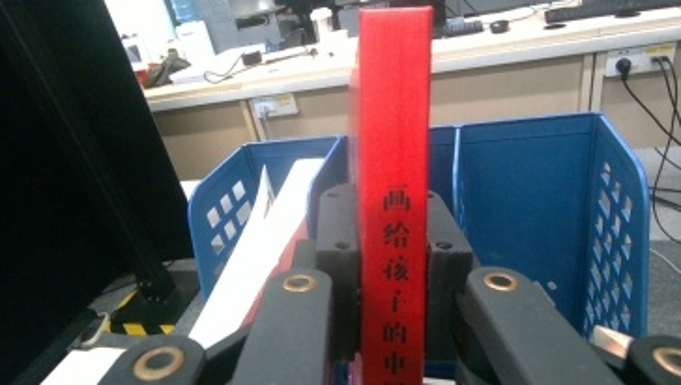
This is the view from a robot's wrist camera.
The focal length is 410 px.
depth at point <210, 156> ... 5.7 feet
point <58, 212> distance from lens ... 4.5 feet
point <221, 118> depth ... 5.4 feet
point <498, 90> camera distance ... 4.4 feet
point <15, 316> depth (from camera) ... 4.2 feet
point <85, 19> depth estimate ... 3.8 feet
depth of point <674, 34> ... 3.7 feet
